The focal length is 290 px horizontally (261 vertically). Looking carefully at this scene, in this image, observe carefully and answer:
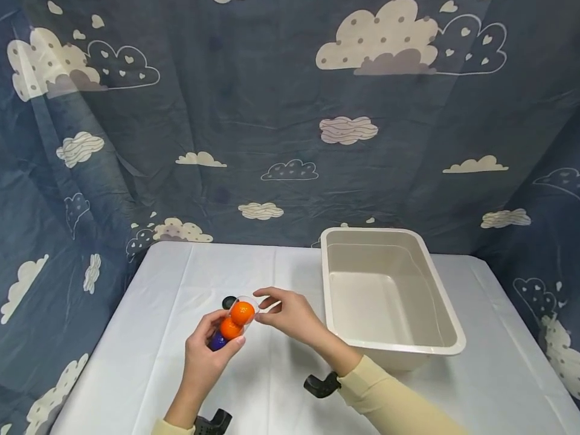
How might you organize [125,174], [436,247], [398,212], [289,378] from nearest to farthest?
[289,378], [125,174], [398,212], [436,247]

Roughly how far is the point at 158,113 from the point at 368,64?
1.427 ft

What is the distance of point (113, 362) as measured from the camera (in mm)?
604

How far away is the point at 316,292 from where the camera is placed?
0.796 meters

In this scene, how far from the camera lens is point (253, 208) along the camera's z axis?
80.1 centimetres

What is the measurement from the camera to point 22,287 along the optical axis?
1.296 ft

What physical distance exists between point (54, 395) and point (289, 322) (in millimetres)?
480

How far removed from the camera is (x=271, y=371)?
2.072 ft

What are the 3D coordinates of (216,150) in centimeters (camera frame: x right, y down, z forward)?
(-17.5, -17.7, 67.8)

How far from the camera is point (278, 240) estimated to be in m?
0.904

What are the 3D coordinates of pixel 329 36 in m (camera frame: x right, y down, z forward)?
(0.065, -0.343, 0.515)

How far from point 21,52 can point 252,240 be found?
0.708 metres

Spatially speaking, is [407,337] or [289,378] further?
[407,337]

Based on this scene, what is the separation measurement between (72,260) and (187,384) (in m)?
0.353

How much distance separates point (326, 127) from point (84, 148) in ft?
1.763

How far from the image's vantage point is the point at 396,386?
1.490ft

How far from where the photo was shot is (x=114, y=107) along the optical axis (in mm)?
568

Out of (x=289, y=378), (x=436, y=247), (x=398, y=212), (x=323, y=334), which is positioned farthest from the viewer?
(x=436, y=247)

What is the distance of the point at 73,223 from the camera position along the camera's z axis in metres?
0.564

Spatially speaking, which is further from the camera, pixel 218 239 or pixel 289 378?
pixel 218 239

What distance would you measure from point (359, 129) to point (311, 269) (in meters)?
0.431

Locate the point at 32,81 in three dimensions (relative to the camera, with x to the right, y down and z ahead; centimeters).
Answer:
(-45.8, -27.2, 45.8)

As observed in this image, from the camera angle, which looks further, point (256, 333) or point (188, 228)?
point (188, 228)
